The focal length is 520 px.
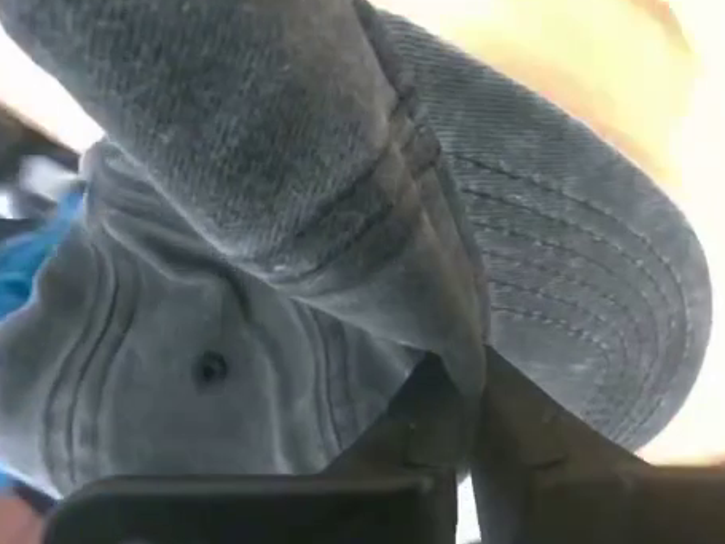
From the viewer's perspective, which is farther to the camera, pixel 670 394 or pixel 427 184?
pixel 670 394

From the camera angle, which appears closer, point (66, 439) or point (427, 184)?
point (427, 184)

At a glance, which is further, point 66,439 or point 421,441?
point 66,439

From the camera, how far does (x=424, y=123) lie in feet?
0.305

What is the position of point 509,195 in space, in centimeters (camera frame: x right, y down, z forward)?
(3.3, -1.7, 11.3)

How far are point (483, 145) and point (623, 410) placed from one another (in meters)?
0.088

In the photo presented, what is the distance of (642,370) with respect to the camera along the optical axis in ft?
0.447

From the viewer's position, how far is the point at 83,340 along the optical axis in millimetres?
138

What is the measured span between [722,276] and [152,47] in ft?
0.619

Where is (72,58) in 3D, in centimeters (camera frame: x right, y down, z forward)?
(-3.8, -2.8, 7.2)

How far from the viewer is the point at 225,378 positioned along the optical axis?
0.135 m

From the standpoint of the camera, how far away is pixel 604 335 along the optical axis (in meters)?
0.129

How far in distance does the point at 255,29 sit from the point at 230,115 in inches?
0.49

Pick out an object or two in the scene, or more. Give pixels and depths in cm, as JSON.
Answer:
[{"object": "stitched brim", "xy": [606, 260], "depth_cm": 12.2}]

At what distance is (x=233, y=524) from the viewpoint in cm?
3.6

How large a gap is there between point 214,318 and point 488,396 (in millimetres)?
81

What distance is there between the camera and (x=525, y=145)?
111 millimetres

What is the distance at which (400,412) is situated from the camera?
73 millimetres
